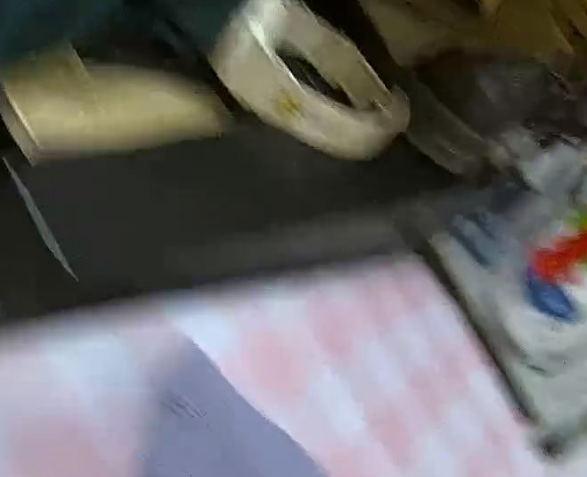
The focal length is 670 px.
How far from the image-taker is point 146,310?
0.212 metres

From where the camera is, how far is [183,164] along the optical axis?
0.244m

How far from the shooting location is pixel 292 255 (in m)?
0.279

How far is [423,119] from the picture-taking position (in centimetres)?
34.8

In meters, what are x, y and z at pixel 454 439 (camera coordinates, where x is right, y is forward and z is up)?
(0.086, 0.330, -0.102)

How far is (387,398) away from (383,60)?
16.9 centimetres

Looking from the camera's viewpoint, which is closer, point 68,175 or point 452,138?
point 68,175

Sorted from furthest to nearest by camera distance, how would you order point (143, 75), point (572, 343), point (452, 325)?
point (572, 343), point (452, 325), point (143, 75)

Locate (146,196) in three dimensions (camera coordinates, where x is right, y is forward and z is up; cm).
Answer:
(-5.0, 22.5, 1.5)

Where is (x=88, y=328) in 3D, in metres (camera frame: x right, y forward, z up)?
(-0.060, 0.189, -0.026)

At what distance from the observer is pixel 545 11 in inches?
12.39

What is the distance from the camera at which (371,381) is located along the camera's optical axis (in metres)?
0.296

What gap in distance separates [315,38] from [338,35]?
11 millimetres

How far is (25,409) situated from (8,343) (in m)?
0.020

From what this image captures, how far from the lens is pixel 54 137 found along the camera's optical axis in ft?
0.685

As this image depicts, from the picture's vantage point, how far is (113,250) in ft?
0.669

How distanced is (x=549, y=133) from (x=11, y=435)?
54.4cm

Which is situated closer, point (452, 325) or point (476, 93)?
point (476, 93)

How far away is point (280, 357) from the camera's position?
25.3cm

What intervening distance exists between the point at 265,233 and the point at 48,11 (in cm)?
11.4

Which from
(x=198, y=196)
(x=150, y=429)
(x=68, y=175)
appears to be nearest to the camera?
(x=150, y=429)

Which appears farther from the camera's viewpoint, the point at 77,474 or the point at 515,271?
the point at 515,271

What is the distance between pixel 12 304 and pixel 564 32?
1.103 ft
